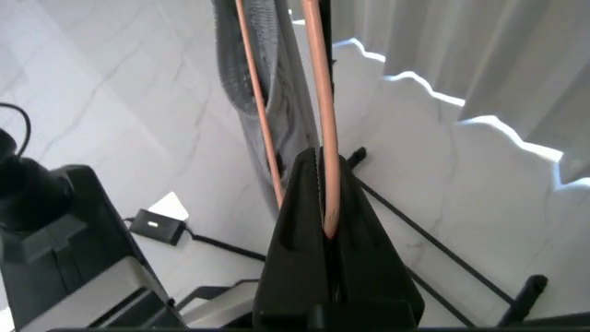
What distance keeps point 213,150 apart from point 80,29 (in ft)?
5.30

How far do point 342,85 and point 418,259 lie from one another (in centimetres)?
88.3

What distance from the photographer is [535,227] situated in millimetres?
1014

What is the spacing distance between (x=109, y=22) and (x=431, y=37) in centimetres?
213.4

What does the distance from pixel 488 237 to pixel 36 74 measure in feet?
8.44

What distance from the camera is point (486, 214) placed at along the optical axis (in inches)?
41.72

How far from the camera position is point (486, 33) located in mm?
1044

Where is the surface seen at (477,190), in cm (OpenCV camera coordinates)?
(69.9, 9.4, 111.0)

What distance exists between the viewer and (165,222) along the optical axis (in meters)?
1.17

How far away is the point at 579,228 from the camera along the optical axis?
3.258 feet

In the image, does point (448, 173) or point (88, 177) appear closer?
point (88, 177)

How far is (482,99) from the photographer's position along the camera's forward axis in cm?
116.5

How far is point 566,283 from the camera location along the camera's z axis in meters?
0.92

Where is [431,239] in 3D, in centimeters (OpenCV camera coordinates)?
(48.9, 25.9, 103.7)

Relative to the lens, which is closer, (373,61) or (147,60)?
(373,61)

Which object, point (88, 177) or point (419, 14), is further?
point (419, 14)

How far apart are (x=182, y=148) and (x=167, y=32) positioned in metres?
1.01

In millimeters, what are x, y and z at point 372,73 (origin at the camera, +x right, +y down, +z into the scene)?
(405, -465, 1496)

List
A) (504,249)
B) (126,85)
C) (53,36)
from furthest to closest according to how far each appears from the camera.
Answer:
(53,36) > (126,85) > (504,249)

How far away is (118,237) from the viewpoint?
41.3 centimetres

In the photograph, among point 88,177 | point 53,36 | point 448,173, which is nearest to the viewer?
point 88,177

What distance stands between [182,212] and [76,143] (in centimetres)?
75.5

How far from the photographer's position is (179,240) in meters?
1.17
